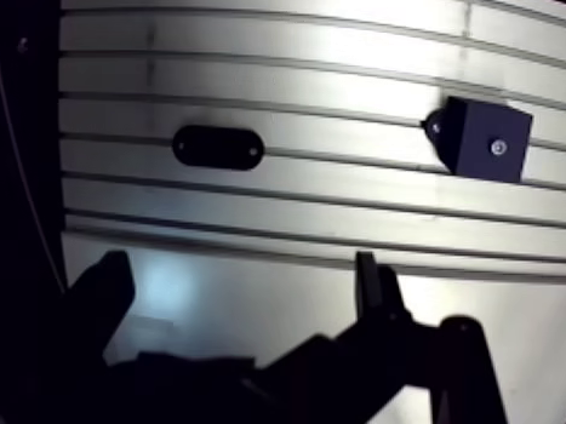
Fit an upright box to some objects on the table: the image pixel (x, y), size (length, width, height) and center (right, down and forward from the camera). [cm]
black box: [472, 138], [9.5, 7.5, 7.7], [20.1, -8.1, 45.3] cm
black oval plate: [224, 148], [10.1, 4.3, 2.2], [-7.2, -7.1, 50.7] cm

